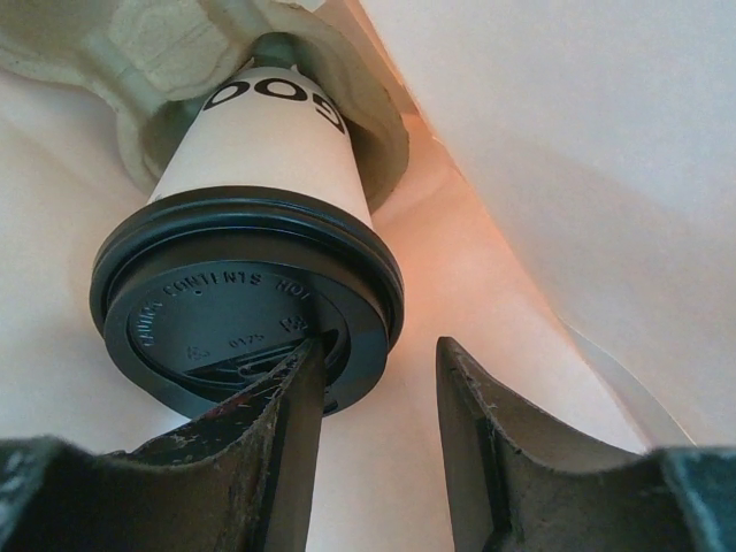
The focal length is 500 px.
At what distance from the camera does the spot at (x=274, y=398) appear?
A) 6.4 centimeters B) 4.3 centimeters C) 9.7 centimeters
C
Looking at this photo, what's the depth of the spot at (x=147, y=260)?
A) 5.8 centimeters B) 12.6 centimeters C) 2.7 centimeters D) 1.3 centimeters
B
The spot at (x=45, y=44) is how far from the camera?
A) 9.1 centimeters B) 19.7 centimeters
B
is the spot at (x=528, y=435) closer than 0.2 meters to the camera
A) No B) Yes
B
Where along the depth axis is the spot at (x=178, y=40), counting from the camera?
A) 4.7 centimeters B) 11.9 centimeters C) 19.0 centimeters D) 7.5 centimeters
C
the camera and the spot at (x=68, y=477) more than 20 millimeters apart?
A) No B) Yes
B
